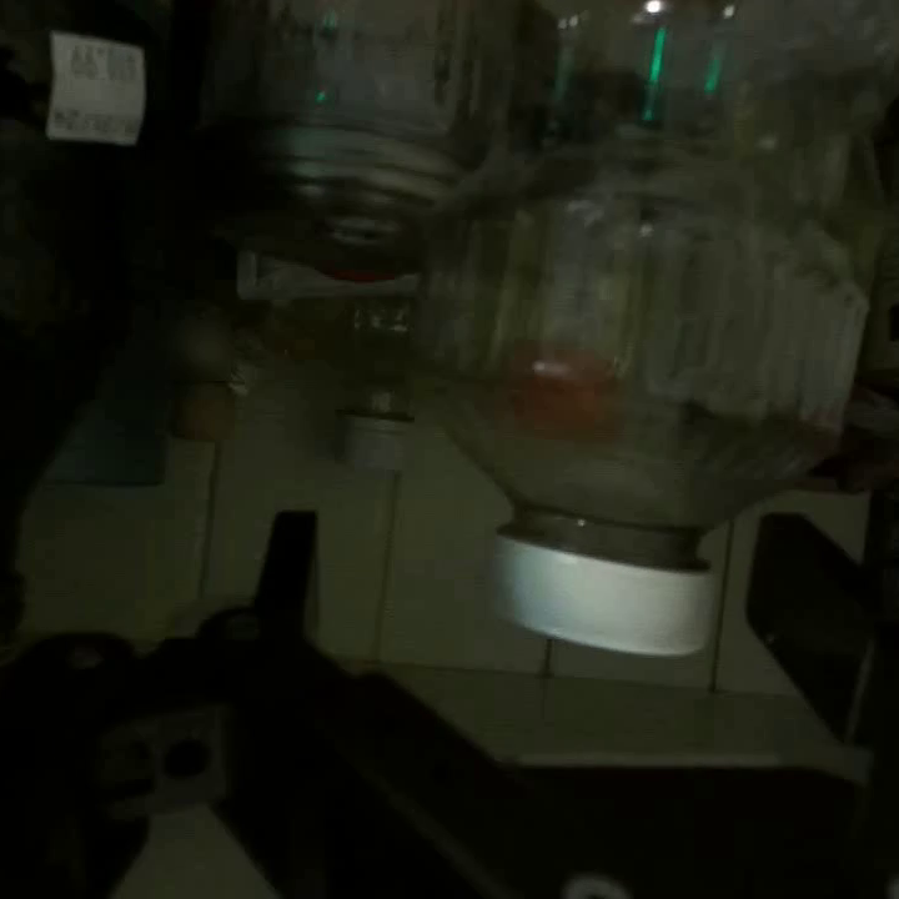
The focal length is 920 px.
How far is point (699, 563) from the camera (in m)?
0.16
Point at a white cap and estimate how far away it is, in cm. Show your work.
Position in the image: (618, 607)
Endpoints: (493, 580), (712, 620)
Apparent size = √((712 - 493)² + (620 - 580)²) = 223 px
Actual size ≈ 3.7 cm
Depth = focal length × actual size / apparent size = 920 × 3.7 / 223 = 15.3 cm
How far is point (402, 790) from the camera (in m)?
0.08
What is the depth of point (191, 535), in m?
0.41
